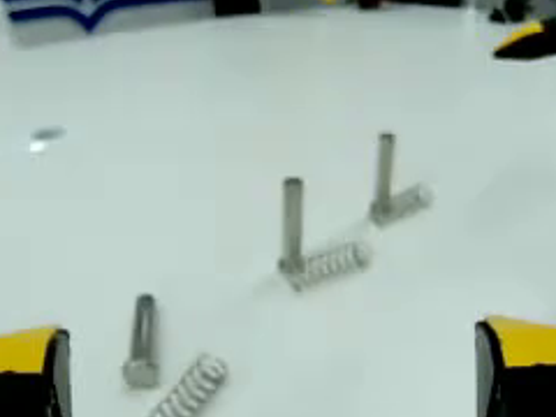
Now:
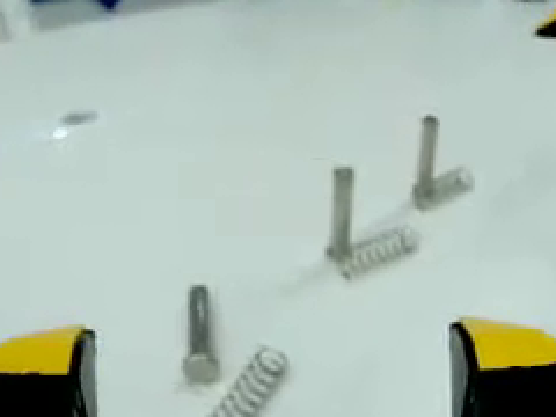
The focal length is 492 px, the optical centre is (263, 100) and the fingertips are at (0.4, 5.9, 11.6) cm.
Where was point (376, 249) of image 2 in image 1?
[327, 262]
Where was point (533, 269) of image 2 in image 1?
[496, 283]
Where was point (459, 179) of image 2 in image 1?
[418, 196]
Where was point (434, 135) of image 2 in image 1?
[391, 152]
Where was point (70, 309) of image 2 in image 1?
[31, 310]
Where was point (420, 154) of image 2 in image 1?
[378, 170]
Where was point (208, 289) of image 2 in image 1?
[155, 298]
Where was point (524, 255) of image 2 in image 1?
[482, 269]
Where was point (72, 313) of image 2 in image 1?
[39, 315]
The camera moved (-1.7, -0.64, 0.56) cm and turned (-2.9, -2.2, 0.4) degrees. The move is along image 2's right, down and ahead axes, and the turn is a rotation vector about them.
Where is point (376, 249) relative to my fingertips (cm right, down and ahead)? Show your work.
Same point in image 1: (327, 262)
Lens distortion: too large to triangulate
Depth ≈ 26.9 cm
Right of the camera ≈ 6.5 cm
Down from the camera ≈ 8.6 cm
Offset = (right, down, depth) − fingertips = (6.5, 8.6, 26.9) − (0.4, 5.9, 11.6) = (6.1, 2.7, 15.3) cm
Between the fingers? no
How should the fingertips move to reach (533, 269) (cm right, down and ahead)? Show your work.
Same point in image 1: (496, 283)
Lens distortion: too large to triangulate
Depth ≈ 24.6 cm
Right of the camera ≈ 15.9 cm
Down from the camera ≈ 10.0 cm
Offset = (right, down, depth) − fingertips = (15.9, 10.0, 24.6) − (0.4, 5.9, 11.6) = (15.5, 4.1, 13.0) cm
Between the fingers? no
